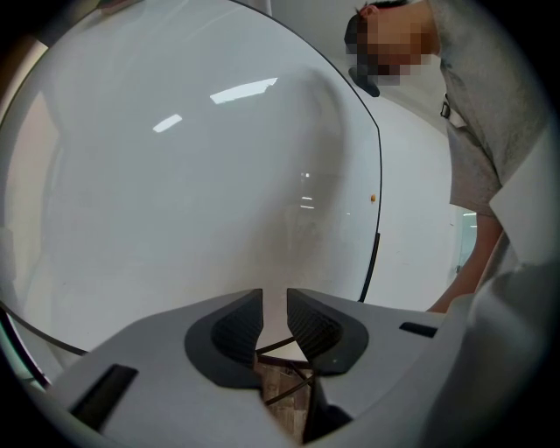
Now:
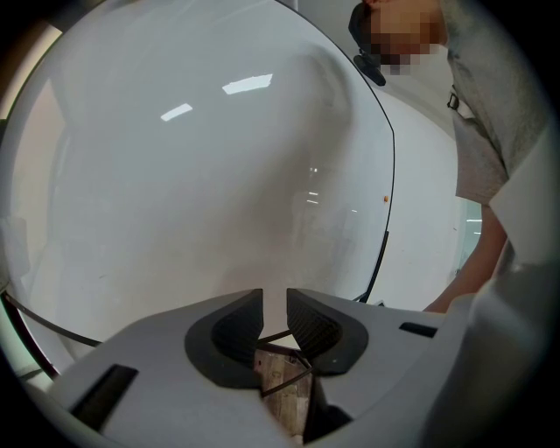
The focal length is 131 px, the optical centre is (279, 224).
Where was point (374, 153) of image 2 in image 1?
[356, 149]
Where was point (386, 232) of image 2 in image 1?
[377, 234]
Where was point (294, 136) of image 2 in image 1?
[240, 131]
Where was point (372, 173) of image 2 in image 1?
[354, 171]
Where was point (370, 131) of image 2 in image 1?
[349, 126]
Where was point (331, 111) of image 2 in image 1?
[294, 103]
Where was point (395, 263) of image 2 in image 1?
[390, 266]
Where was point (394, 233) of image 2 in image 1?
[387, 234]
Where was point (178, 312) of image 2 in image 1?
on the gripper
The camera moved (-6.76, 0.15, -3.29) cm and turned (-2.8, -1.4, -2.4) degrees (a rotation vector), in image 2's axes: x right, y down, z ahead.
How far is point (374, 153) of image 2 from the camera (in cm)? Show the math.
Same point in image 1: (356, 149)
Lens distortion: too large to triangulate
Depth by eye: about 36.7 cm
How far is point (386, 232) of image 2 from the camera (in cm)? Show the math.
Same point in image 1: (377, 234)
Lens distortion: too large to triangulate
Depth by eye: about 53.9 cm
